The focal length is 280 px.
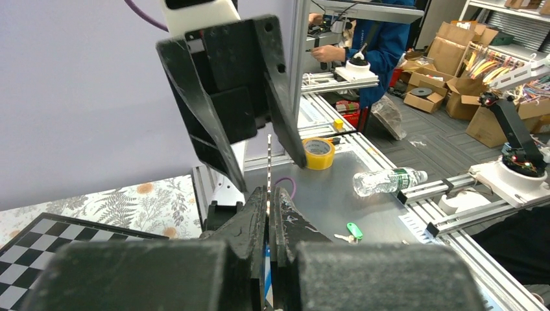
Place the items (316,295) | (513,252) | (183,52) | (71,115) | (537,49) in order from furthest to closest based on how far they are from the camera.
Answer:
(537,49) > (513,252) > (71,115) > (183,52) > (316,295)

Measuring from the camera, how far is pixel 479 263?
606mm

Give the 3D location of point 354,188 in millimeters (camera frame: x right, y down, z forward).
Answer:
(207, 80, 739)

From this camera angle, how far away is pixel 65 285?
0.099 ft

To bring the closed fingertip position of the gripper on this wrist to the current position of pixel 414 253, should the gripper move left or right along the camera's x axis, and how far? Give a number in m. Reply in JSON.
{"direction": "right", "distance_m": 0.019}

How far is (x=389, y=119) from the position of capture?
7.487ft

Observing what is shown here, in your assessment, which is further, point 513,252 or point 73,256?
point 513,252

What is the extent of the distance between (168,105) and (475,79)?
3047mm

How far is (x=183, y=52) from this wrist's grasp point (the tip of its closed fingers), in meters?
0.126

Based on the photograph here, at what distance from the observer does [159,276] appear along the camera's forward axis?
0.101ft

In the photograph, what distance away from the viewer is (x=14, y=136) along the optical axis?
23.72 inches

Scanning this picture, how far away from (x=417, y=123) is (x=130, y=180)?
104.07 inches

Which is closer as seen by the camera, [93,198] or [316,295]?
[316,295]

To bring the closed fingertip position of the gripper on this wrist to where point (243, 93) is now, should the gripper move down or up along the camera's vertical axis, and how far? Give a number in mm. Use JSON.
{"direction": "up", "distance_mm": 75}

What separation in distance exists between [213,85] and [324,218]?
1.719 feet

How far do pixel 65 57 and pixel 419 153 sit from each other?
2.377 metres

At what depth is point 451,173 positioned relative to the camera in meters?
2.109

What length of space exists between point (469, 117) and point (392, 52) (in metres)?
1.967

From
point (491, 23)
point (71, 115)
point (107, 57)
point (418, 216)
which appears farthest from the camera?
point (491, 23)

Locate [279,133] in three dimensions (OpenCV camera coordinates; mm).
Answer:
(3, -21, 227)

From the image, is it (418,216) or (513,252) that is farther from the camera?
(513,252)

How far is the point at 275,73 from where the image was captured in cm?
21.8

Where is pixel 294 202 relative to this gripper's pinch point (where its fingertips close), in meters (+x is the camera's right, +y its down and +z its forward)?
(0.050, 0.095, 0.573)

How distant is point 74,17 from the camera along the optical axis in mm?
522

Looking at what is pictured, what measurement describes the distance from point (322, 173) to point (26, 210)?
76.2cm

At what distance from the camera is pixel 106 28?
1.804ft

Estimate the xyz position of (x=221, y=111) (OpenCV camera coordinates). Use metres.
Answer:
(-0.048, -0.041, 0.244)
